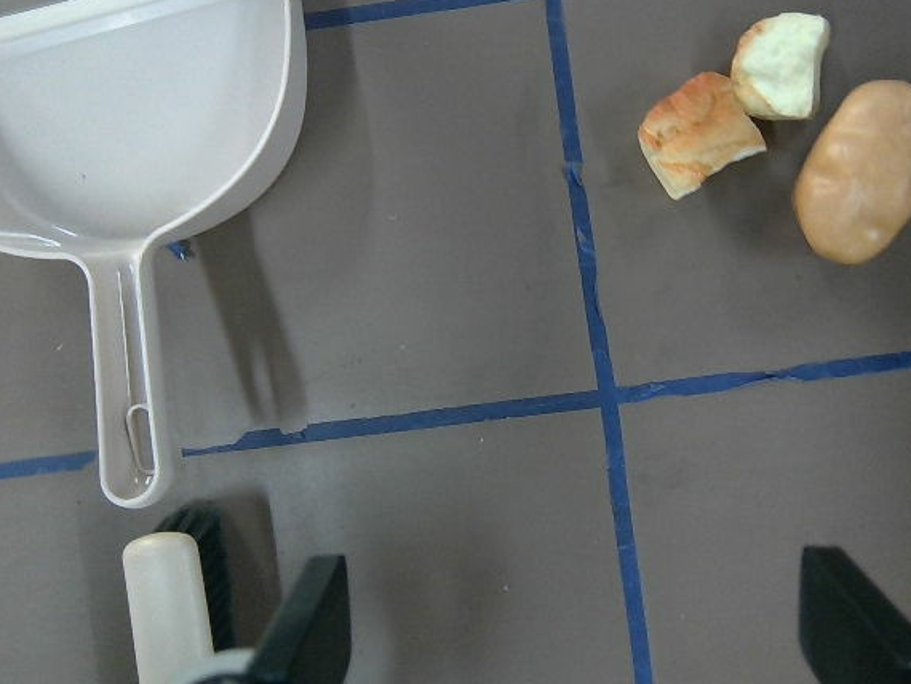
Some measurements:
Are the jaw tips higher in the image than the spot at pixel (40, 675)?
yes
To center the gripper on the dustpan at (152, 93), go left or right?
left
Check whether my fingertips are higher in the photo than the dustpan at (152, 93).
no
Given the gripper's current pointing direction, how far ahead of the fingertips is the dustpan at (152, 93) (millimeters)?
288 mm
